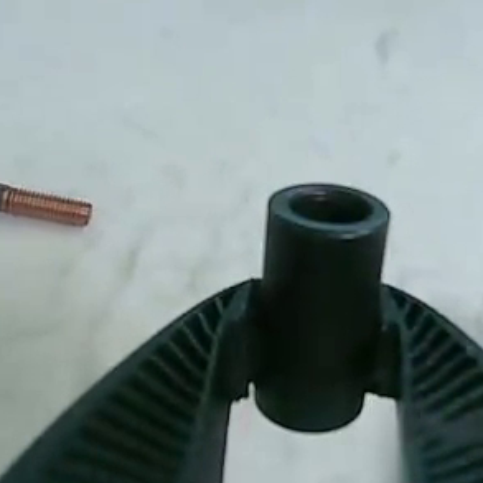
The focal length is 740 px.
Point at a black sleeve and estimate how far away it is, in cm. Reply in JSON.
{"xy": [325, 304], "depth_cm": 12.0}
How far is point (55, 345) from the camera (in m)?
0.24
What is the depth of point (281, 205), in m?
0.12
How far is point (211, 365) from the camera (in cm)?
10.7
